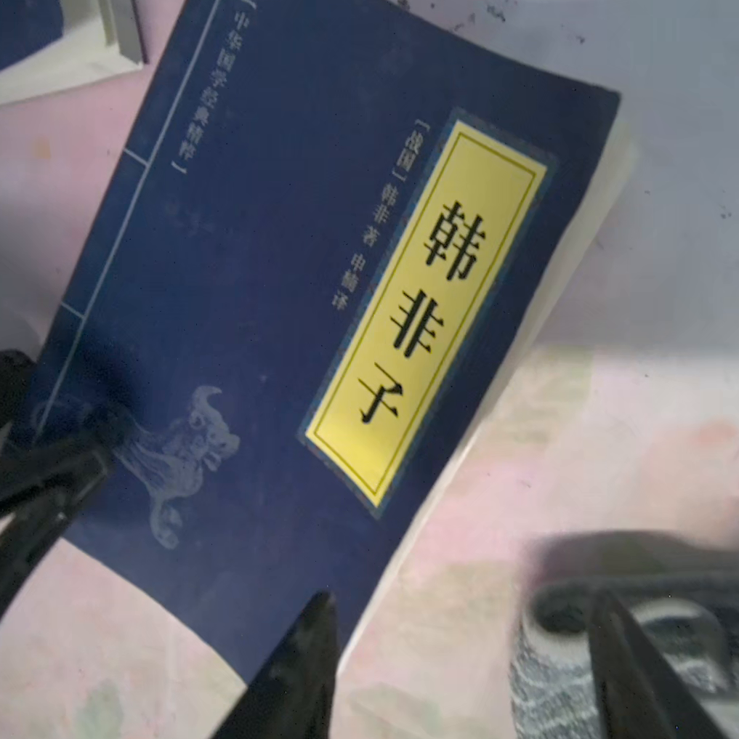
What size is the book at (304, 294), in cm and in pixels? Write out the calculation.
Physical size ≈ 19.7 cm
Edge pixels: (158, 601), (433, 25)
Size in the image = √((433 − 158)² + (601 − 25)²) = 638 px
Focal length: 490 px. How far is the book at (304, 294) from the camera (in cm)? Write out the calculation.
Depth = focal length × physical size / size in the image = 490 × 19.7 / 638 = 15.1 cm
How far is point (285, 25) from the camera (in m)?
0.14
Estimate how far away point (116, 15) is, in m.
0.14
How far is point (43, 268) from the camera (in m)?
0.16
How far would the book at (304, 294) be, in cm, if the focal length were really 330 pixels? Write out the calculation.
Depth = focal length × physical size / size in the image = 330 × 19.7 / 638 = 10.2 cm
